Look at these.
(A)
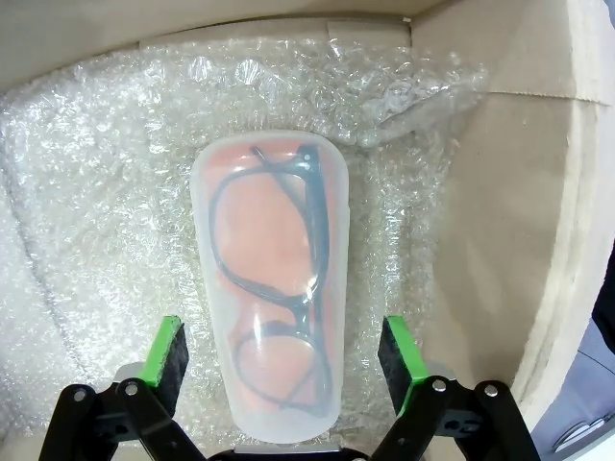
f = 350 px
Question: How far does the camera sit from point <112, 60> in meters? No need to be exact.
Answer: That's 0.12 metres.

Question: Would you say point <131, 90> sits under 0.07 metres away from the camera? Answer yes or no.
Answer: No

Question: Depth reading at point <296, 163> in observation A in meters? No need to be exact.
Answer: That's 0.13 metres.

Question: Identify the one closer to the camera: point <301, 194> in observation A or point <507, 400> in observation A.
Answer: Point <507, 400> in observation A is nearer the lens.

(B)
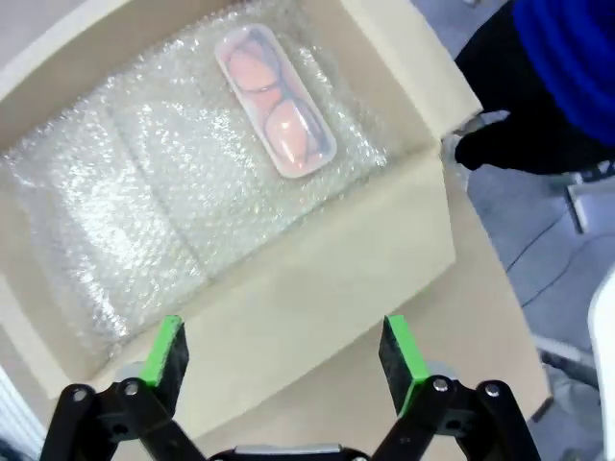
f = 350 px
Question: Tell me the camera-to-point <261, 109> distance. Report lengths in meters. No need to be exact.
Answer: I'd estimate 0.31 metres.

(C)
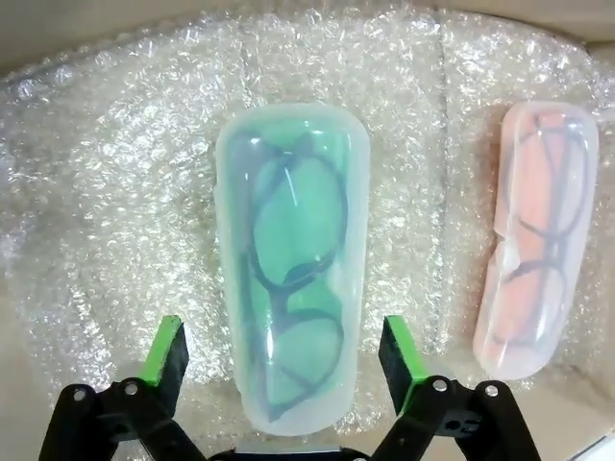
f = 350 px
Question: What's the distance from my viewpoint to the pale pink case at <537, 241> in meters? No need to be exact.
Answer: I'd say 0.16 metres.

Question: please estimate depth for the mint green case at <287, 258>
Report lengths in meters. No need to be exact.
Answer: It's 0.14 metres away.

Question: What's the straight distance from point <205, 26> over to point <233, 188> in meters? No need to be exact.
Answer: About 0.07 metres, straight-line.

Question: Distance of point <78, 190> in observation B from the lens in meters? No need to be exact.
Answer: It's about 0.29 metres away.

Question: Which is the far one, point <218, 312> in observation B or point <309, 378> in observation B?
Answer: Point <309, 378> in observation B.

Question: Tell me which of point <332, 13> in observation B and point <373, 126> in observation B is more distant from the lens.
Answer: Probably point <373, 126> in observation B.

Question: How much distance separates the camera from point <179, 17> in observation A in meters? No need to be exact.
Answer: I'd say 0.10 metres.

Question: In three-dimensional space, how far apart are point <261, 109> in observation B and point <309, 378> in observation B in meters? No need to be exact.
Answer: Just about 0.28 metres.

